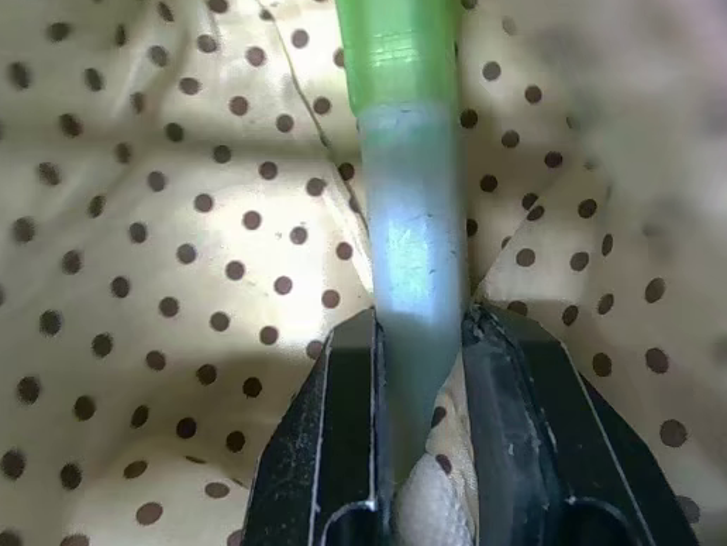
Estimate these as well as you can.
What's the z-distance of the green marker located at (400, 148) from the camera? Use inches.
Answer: Around 3.8in.
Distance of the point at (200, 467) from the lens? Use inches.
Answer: Around 3.9in.
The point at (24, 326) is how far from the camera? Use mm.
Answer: Around 94mm.
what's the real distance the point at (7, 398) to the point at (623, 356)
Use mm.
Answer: Around 105mm.
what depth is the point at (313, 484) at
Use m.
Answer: Around 0.063m.
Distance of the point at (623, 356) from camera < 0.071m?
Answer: No.
